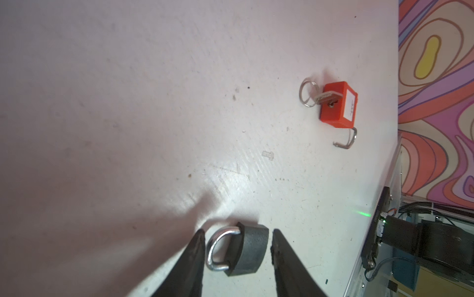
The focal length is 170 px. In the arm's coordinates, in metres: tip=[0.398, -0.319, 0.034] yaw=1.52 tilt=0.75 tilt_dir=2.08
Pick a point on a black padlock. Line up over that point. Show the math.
Black padlock: pixel (249, 238)
Spot straight below the gripper: (218, 226)
Error right in the picture ≈ 0.017 m
Error up in the picture ≈ -0.009 m
Picture right, in the arm's axes = (cos(yaw), sin(yaw)) = (cos(1.52), sin(1.52)) = (0.051, 0.999)
Picture up, in the arm's axes = (-sin(yaw), cos(yaw)) = (-0.999, 0.051)
Move = error right · picture right + error up · picture up = 0.017 · (0.051, 0.999) + (-0.009) · (-0.999, 0.051) = (0.010, 0.017) m
New position = tip + move = (0.398, -0.319) + (0.010, 0.017) = (0.408, -0.302) m
Length of the move = √(0.010² + 0.017²) = 0.01972 m
Lined up to begin with (within 0.02 m)? 0.01972 < 0.02, so yes
